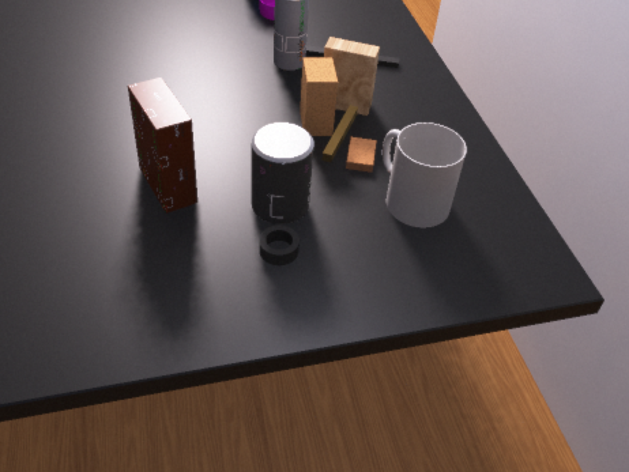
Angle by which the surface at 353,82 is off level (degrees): 90°
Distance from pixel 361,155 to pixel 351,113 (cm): 9.7 cm
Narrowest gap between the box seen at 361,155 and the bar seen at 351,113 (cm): 1.2 cm
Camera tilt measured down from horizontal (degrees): 47°
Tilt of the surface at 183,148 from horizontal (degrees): 90°
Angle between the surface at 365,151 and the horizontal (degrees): 0°
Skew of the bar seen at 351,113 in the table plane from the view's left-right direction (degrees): 70°
